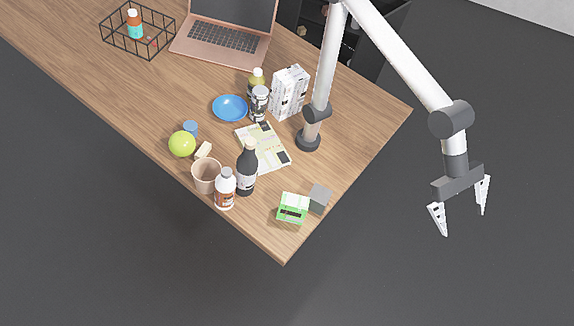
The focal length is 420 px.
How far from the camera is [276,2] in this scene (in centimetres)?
157.0

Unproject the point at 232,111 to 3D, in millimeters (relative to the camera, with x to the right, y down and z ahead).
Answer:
(-186, -173, 1405)

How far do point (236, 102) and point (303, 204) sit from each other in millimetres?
480

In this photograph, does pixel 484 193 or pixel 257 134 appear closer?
pixel 484 193

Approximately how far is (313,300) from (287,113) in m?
1.002

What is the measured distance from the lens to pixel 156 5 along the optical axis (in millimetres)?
1667

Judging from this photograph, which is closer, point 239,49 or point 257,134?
point 257,134

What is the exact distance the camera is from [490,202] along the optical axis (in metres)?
2.487

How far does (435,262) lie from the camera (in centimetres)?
219.6

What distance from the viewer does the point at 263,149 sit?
4.310 feet

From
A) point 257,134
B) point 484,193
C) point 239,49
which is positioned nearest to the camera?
point 484,193

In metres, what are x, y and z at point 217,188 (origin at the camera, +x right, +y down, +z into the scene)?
(-0.186, 0.068, 1.111)

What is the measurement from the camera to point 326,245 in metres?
2.150

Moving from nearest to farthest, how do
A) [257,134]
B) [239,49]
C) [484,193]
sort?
[484,193] → [257,134] → [239,49]

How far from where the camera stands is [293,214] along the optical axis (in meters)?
1.167

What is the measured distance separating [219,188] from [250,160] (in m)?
0.111

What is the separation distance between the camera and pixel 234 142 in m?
1.337

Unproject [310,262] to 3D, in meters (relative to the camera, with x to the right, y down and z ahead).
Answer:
(0.119, 0.499, 2.083)

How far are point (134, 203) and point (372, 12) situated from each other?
1632mm

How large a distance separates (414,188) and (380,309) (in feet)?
2.540

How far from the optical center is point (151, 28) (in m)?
1.583

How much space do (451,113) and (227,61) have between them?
0.941 m
